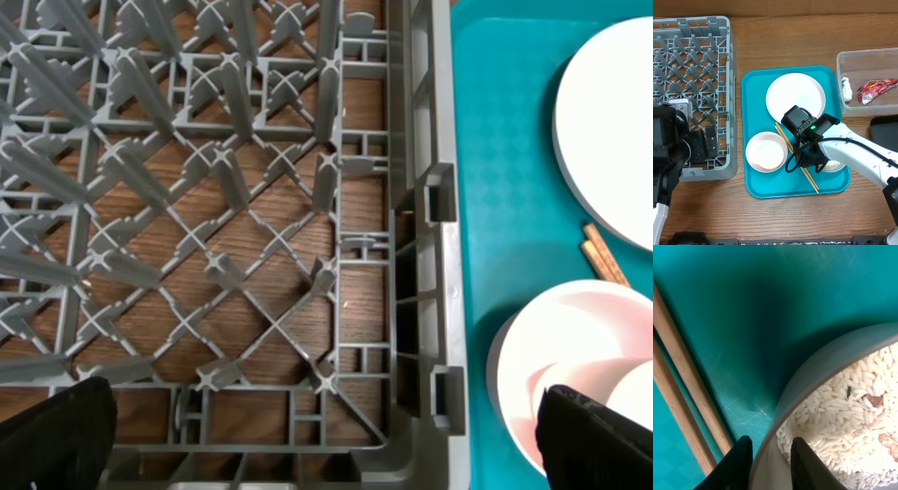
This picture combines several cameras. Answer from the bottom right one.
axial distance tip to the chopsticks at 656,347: 21 mm
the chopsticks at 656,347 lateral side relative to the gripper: left
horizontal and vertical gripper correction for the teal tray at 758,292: left by 5 mm, then up by 61 mm
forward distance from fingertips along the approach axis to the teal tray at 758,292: 27 mm
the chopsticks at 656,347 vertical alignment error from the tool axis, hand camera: up by 38 mm
